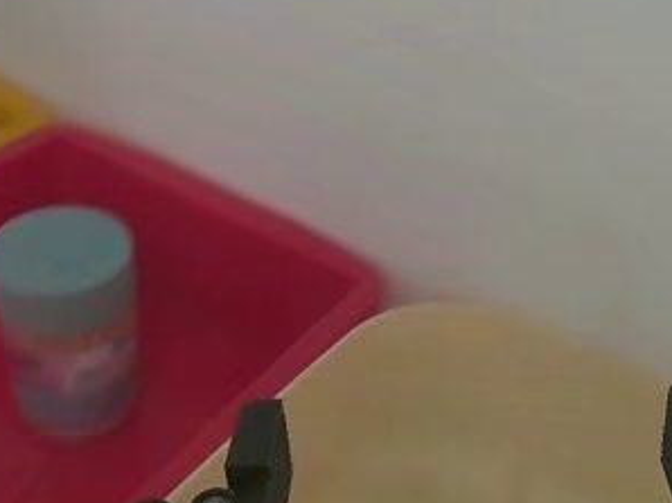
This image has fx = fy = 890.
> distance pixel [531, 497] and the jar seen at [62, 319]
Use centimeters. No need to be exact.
19cm.
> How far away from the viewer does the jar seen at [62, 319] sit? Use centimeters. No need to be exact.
31cm.
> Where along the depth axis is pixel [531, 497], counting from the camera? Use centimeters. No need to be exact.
34cm.
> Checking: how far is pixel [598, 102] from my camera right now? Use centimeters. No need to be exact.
28cm.
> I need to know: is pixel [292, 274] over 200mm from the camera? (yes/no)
Yes.
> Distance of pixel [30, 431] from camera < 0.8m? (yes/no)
Yes.
